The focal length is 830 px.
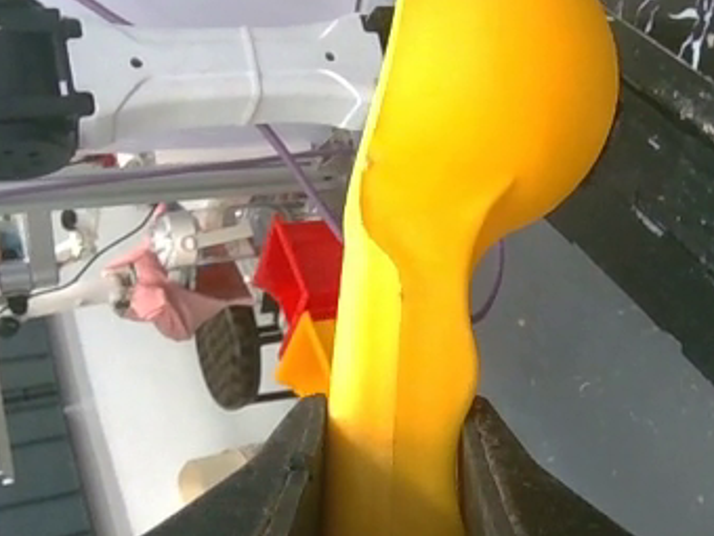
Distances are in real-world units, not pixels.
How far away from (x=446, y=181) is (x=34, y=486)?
269.2 centimetres

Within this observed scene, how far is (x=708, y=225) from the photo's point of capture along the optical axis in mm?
499

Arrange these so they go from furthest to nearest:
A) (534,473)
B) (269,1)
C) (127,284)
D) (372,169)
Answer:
(127,284) > (269,1) > (372,169) > (534,473)

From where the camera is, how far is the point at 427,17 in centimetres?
13.6

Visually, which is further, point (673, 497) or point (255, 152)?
point (255, 152)

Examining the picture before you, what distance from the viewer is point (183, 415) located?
2.831 m

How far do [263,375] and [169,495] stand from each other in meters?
0.944

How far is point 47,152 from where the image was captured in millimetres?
479

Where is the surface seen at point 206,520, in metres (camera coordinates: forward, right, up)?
(0.088, -0.016, -0.027)

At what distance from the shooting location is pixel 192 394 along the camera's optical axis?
290.2cm

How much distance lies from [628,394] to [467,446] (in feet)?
1.626

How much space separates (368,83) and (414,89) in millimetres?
419

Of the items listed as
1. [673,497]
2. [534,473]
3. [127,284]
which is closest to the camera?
[534,473]

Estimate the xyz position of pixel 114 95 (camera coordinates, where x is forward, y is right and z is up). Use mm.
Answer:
(484, -138, 98)

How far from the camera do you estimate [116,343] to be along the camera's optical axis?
3064mm

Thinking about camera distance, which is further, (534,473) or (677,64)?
(677,64)

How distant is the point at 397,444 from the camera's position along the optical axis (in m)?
0.120

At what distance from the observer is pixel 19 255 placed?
1.025 m

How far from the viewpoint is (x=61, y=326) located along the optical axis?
3.105 m

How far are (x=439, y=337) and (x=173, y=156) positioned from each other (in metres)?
0.784

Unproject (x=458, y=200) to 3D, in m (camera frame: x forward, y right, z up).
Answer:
(0.132, 0.017, 0.011)

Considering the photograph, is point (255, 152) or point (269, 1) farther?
point (255, 152)

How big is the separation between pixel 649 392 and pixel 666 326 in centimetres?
5.1
